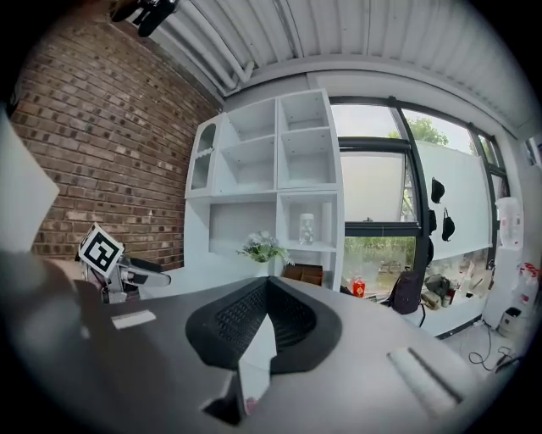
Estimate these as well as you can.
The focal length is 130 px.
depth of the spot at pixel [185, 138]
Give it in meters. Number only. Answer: 0.896
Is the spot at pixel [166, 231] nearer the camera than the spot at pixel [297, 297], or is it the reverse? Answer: spot at pixel [297, 297]
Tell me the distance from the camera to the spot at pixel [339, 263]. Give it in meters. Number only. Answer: 0.472
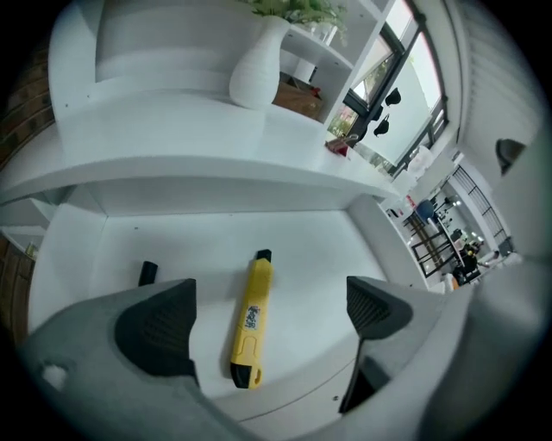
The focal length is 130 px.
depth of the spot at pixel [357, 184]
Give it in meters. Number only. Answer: 0.146
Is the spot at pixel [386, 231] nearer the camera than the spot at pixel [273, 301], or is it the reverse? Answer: spot at pixel [273, 301]
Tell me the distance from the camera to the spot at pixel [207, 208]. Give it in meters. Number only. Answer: 0.181
